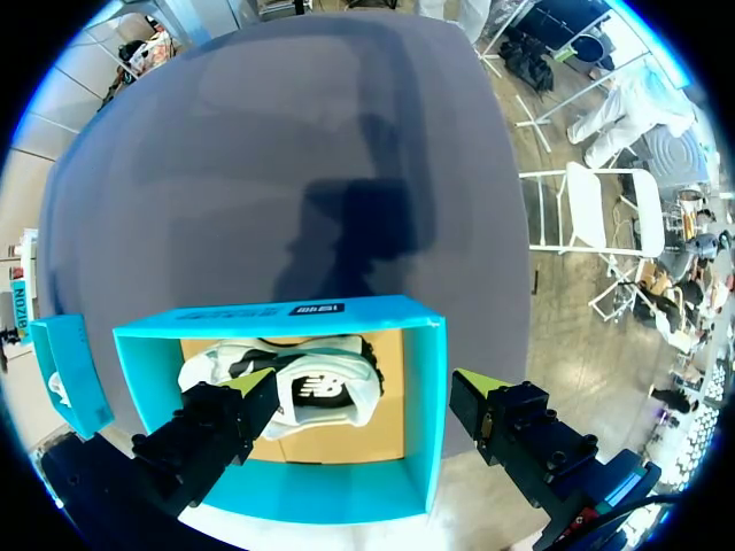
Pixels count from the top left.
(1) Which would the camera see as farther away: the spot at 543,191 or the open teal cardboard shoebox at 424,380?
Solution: The spot at 543,191.
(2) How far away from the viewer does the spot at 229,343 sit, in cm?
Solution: 27.6 cm.
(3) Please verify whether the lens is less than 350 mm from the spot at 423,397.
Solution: Yes.
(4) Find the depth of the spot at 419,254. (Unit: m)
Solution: 0.330 m.
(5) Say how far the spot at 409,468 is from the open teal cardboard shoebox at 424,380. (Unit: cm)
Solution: 21.6 cm.
